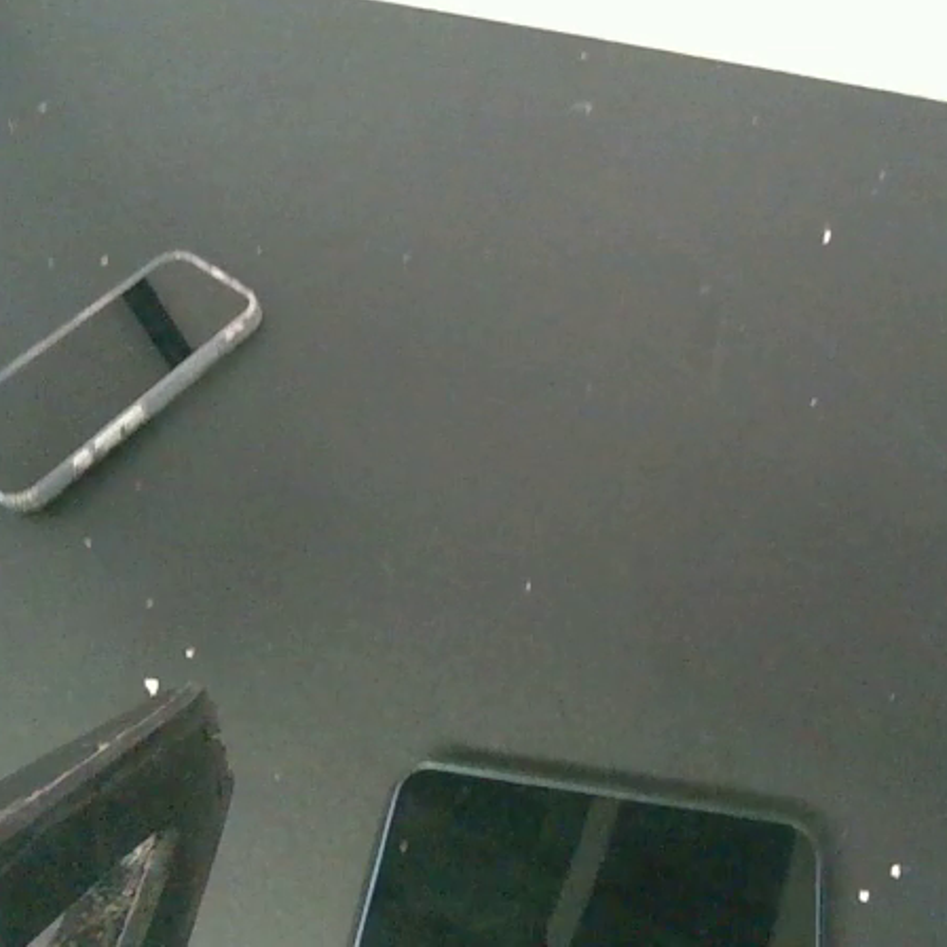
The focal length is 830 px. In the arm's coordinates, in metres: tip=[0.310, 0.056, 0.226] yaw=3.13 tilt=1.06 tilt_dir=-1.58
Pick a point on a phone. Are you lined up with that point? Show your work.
Phone: pixel (32, 430)
Where the gripper would land, going straight down: (620, 911)
Offset right in the picture ≈ -0.277 m
Offset up in the picture ≈ 0.198 m
Picture right, in the arm's axes = (cos(yaw), sin(yaw)) = (cos(3.13), sin(3.13)) = (-1.000, 0.012)
Picture up, in the arm's axes = (-sin(yaw), cos(yaw)) = (-0.012, -1.000)
Move = offset right · picture right + offset up · picture up = -0.277 · (-1.000, 0.012) + 0.198 · (-0.012, -1.000) = (0.275, -0.201) m
Target = tip + move = (0.310, 0.056) + (0.275, -0.201) = (0.585, -0.145) m
Distance to move = √(0.275² + (-0.201)²) = 0.341 m
Lined up (within 0.02 m)? 0.341 ≥ 0.02, so no
